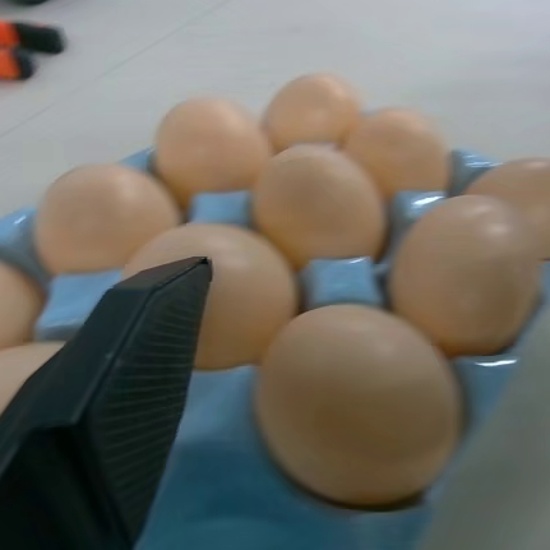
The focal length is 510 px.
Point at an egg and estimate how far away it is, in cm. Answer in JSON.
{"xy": [357, 400], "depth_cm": 8.9}
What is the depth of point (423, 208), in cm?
15.3
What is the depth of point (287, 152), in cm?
15.2
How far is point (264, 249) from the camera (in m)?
0.121
